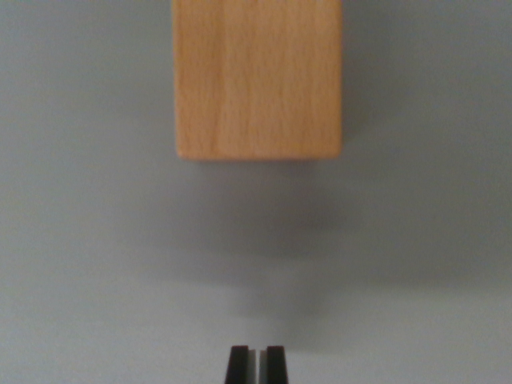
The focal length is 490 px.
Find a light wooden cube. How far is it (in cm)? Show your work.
Location: (258, 76)
Edges: (174, 80), (341, 80)
Size in pixels = 341 − 174 = 167 px
Real size ≈ 4.3 cm
Depth = focal length × real size ÷ size in pixels = 490 × 4.3 ÷ 167 = 12.6 cm
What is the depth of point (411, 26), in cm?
16.9
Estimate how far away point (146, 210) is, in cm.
17.0
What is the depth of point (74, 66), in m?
0.167
